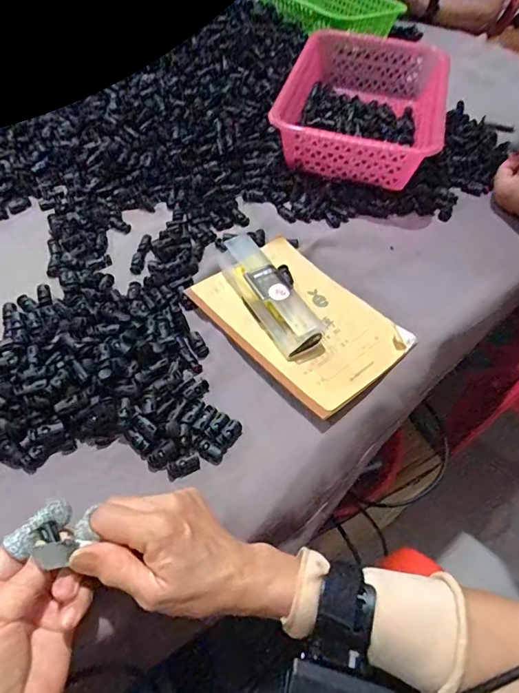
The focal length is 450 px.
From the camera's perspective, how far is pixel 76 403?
1.249 ft

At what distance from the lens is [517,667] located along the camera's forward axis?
272mm

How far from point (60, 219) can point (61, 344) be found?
0.682 ft

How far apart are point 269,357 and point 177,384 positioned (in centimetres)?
9.3

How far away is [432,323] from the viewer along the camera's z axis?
1.619 feet

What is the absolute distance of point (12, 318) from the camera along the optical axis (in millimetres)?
453

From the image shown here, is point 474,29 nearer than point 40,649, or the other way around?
point 40,649

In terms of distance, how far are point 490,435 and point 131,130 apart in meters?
0.809

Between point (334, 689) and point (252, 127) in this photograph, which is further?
point (252, 127)

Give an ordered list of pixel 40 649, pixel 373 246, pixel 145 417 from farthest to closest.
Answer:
1. pixel 373 246
2. pixel 145 417
3. pixel 40 649

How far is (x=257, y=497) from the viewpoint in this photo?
380 millimetres

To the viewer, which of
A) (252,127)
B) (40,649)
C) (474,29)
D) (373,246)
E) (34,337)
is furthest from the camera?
(474,29)

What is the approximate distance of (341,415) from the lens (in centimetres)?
41.3

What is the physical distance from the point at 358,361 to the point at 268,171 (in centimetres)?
30.0

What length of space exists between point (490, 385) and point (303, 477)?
543mm

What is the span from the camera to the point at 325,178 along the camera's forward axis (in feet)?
1.972

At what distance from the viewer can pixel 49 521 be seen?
303 mm

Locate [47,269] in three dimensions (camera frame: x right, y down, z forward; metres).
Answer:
(-0.236, -0.086, 0.504)

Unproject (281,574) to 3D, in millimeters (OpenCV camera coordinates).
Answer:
(15, 155, 307)

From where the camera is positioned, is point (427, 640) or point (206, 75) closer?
point (427, 640)

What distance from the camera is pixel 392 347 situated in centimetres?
45.5

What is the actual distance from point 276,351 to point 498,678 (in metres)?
0.293

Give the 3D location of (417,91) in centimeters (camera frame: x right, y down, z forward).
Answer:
(24.3, -39.3, 69.4)
